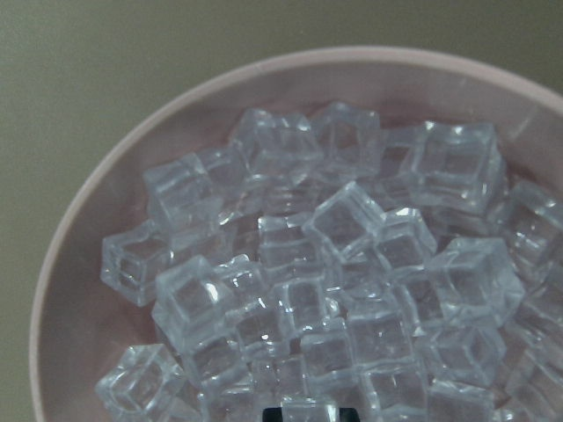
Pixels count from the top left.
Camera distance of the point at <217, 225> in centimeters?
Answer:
Approximately 15.0cm.
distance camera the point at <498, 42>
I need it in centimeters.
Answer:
Approximately 18.0cm.
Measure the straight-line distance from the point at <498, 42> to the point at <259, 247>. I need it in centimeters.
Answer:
Approximately 13.8cm.
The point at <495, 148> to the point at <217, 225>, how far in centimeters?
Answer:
Approximately 9.6cm.
